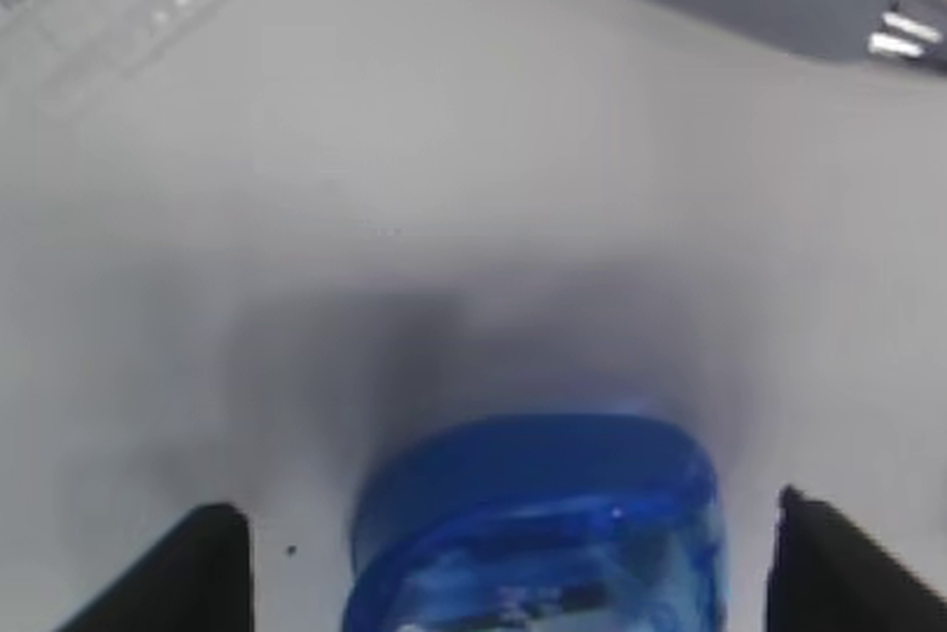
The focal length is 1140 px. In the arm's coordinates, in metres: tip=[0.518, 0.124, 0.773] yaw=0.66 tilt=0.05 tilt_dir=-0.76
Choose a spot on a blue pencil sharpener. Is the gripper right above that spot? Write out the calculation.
Blue pencil sharpener: pixel (532, 614)
Going straight down, the gripper lands at: (514, 584)
Error right in the picture ≈ 0.001 m
Error up in the picture ≈ 0.002 m
Picture right, in the arm's axes = (cos(yaw), sin(yaw)) = (cos(0.66), sin(0.66)) = (0.790, 0.613)
Picture up, in the arm's axes = (-sin(yaw), cos(yaw)) = (-0.613, 0.790)
Move = error right × picture right + error up × picture up = 0.001 × (0.790, 0.613) + 0.002 × (-0.613, 0.790) = (0.000, 0.002) m
Target = tip + move = (0.518, 0.124) + (0.000, 0.002) = (0.518, 0.126) m
Distance to move = √(0.000² + 0.002²) = 0.002 m
Lined up (within 0.02 m)? 0.002 < 0.02, so yes
